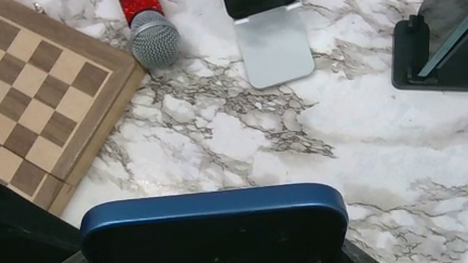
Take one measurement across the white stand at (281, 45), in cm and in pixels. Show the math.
True size: about 6.8 cm
Edge pixels: (242, 56), (307, 38)
Apparent size = sqrt((307 - 242)^2 + (56 - 38)^2) = 67 px
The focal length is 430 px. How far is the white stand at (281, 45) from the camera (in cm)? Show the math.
Distance from the camera = focal length * true size / apparent size = 430 * 6.8 / 67 = 43.6 cm
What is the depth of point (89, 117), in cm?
42.5
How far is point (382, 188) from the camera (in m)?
0.393
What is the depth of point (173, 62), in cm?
44.9
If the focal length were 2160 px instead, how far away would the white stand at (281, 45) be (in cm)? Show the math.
Distance from the camera = focal length * true size / apparent size = 2160 * 6.8 / 67 = 219.2 cm
